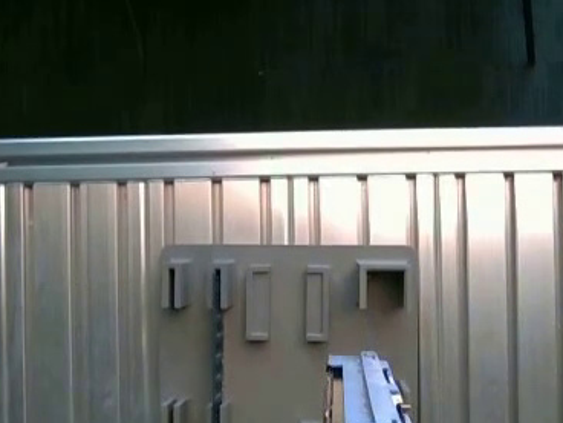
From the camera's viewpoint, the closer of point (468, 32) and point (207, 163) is point (207, 163).
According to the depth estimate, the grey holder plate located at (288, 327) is 0.48 meters from the camera.
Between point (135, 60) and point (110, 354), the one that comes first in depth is point (110, 354).
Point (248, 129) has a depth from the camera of 1.30 meters.
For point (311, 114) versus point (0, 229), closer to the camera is point (0, 229).
